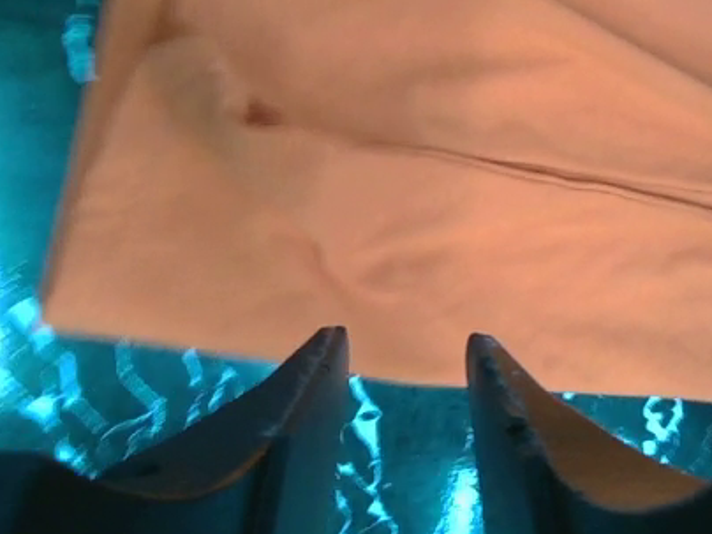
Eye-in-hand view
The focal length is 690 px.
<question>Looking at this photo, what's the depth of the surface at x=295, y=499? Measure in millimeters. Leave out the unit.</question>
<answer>98</answer>
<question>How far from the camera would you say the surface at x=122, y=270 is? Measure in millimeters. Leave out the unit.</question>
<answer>213</answer>
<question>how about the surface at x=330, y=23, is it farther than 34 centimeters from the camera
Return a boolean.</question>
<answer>False</answer>
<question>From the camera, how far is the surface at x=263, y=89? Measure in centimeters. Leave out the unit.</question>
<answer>21.1</answer>
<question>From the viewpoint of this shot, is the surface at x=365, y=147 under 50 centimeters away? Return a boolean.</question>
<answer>True</answer>
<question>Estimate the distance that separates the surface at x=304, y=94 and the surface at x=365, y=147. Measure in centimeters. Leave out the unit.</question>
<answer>2.7</answer>
